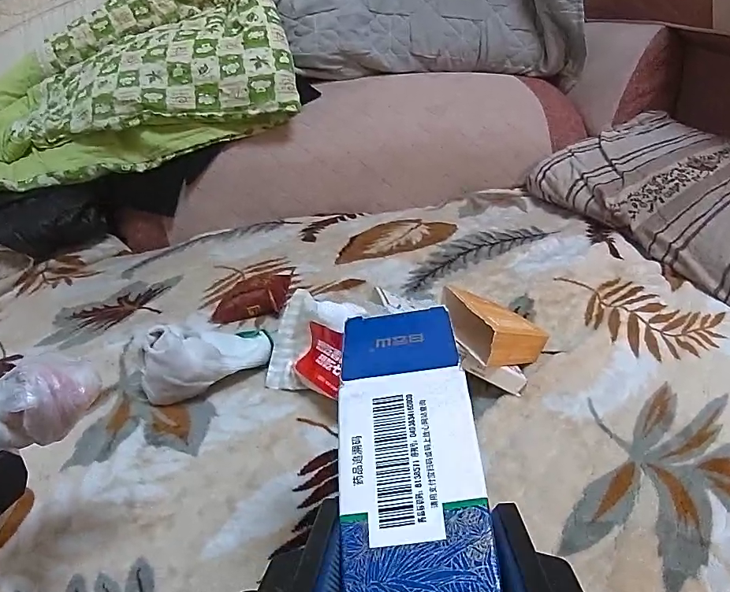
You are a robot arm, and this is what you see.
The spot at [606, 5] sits eight hundred eight millimetres from the camera.
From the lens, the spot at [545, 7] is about seven hundred forty-five millimetres away.
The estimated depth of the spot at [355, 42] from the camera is seven hundred thirty-two millimetres.
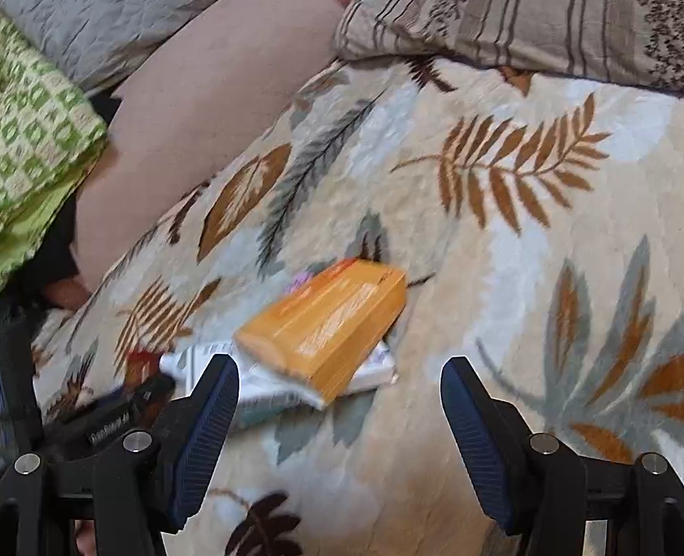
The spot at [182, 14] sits five hundred forty-nine millimetres from the camera.
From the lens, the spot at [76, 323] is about five hundred eighteen millimetres away.
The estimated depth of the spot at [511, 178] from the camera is two hundred fifty-two millimetres.
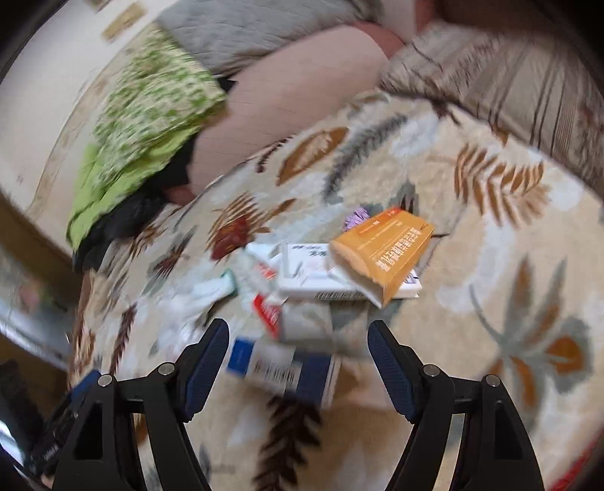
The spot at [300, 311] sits one hundred seventy-one millimetres from the camera.
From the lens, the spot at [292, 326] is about one hundred seventy-five millimetres away.
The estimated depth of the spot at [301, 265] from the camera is one hundred sixty-seven millimetres.
